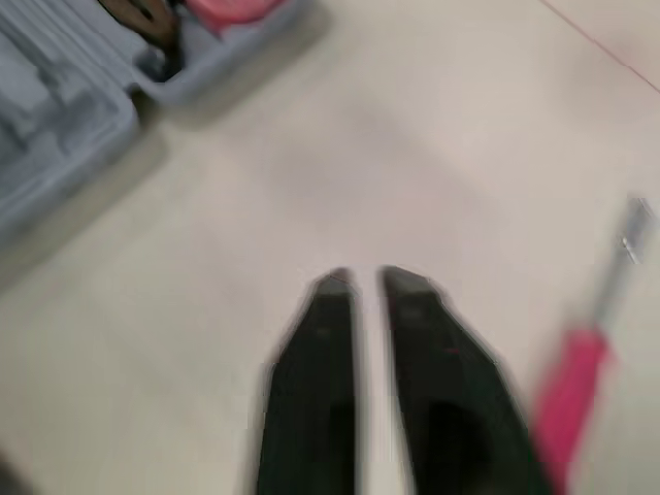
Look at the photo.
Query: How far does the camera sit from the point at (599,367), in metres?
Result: 0.185
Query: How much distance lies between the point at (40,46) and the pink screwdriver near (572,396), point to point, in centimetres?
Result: 30.8
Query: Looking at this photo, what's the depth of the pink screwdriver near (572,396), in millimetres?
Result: 178
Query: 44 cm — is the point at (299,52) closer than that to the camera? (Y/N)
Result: Y
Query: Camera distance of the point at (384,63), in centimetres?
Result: 22.6
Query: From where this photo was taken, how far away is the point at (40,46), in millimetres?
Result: 201
